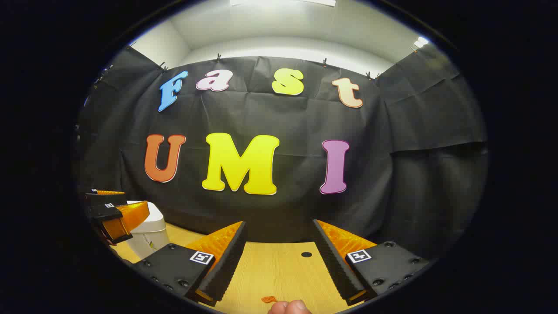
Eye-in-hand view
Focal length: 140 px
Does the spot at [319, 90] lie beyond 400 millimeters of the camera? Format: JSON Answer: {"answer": true}
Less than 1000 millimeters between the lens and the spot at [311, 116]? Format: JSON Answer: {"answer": true}
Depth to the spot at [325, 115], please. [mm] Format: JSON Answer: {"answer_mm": 712}
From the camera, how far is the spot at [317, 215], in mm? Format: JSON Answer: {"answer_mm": 637}
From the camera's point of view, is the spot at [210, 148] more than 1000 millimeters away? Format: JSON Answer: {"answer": false}
